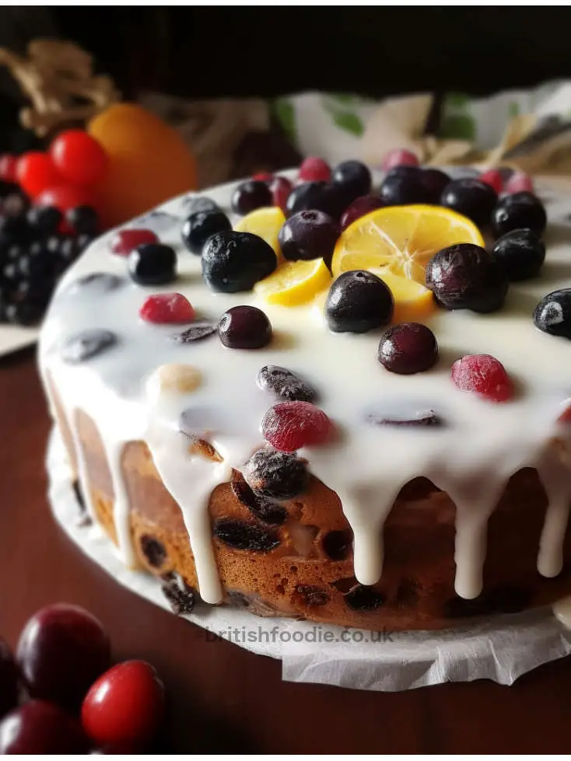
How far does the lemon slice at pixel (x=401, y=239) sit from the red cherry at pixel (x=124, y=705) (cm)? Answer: ~15.6 cm
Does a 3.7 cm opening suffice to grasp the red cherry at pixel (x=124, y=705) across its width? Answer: Yes
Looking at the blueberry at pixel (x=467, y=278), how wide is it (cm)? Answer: ~1.9 cm
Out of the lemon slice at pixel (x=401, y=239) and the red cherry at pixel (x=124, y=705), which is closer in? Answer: The red cherry
